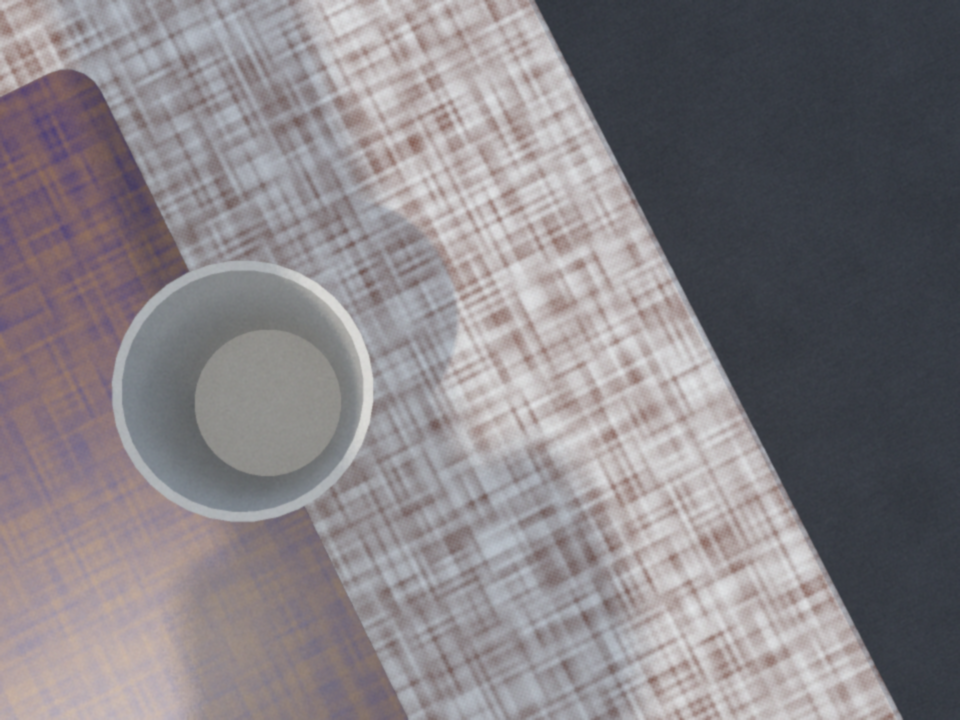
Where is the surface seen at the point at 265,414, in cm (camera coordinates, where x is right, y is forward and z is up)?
(-7.5, 79.0, -1.9)

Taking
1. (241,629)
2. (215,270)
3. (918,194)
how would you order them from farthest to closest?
(918,194) → (241,629) → (215,270)

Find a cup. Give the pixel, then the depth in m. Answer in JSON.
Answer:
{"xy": [242, 391], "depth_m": 0.790}

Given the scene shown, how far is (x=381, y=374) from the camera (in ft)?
2.613

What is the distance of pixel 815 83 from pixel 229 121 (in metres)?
0.981

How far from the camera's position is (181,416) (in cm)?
77.1

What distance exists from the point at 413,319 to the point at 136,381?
0.117 metres

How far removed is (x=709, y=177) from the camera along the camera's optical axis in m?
1.708

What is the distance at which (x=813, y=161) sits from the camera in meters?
1.708

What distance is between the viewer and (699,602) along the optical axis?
79.1cm

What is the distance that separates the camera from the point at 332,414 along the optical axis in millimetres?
790

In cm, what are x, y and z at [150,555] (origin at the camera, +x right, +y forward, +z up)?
(-11.6, 79.1, -6.9)

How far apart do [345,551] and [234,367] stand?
0.076m

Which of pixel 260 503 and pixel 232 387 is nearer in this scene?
pixel 260 503

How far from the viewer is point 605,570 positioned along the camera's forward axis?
0.792 metres

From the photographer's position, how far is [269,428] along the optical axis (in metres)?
0.789

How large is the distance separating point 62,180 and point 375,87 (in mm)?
116

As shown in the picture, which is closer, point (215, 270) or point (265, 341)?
point (215, 270)
